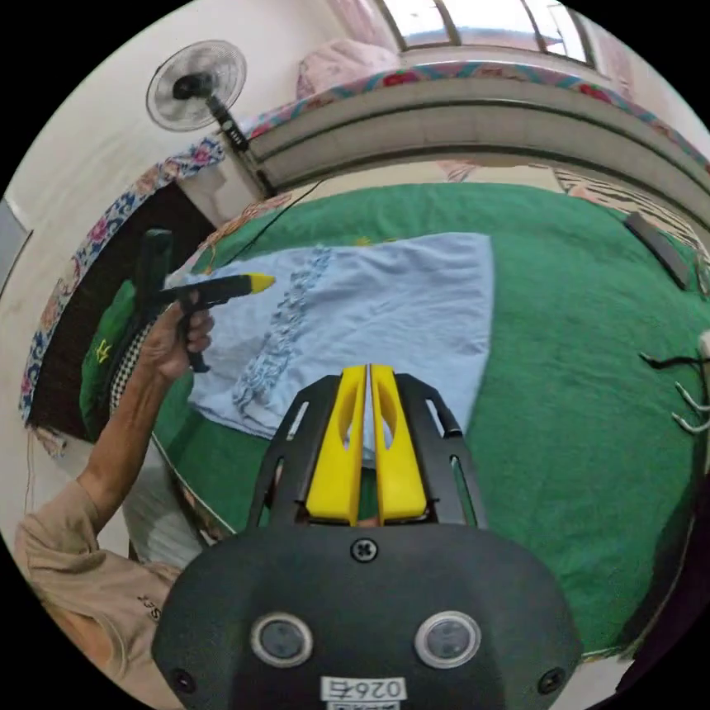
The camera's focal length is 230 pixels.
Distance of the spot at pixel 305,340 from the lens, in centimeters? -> 40.5
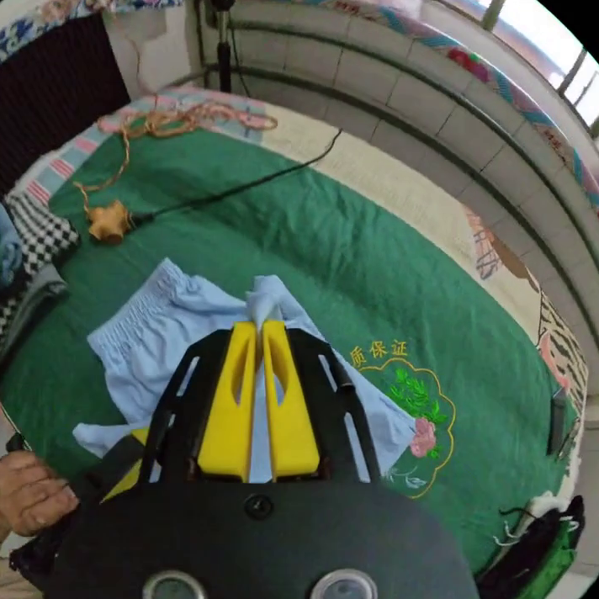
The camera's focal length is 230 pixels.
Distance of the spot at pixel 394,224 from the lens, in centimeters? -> 50.2
